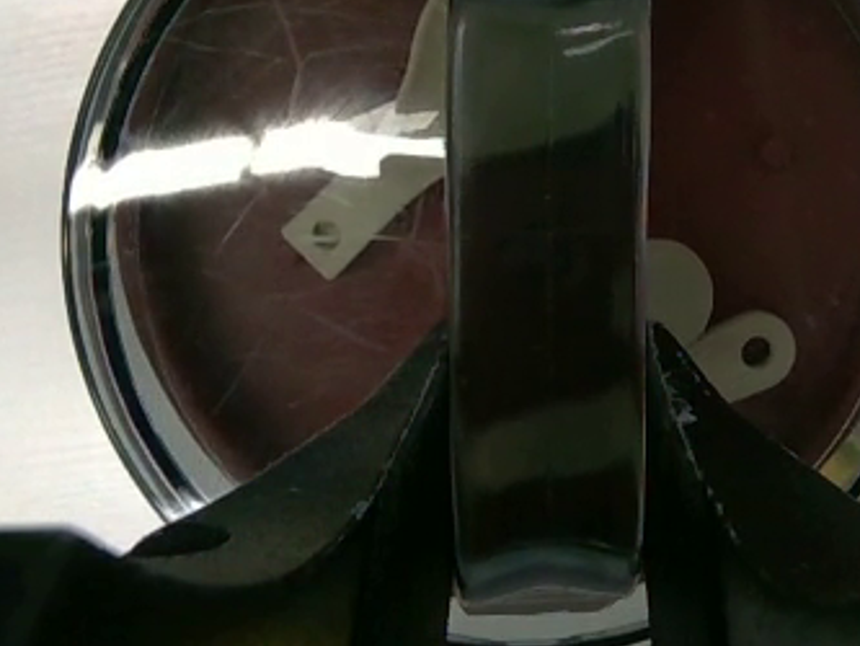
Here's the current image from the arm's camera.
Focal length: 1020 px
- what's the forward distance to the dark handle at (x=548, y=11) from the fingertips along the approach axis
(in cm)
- 1.1 centimeters.
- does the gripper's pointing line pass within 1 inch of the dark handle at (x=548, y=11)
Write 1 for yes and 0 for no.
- 0
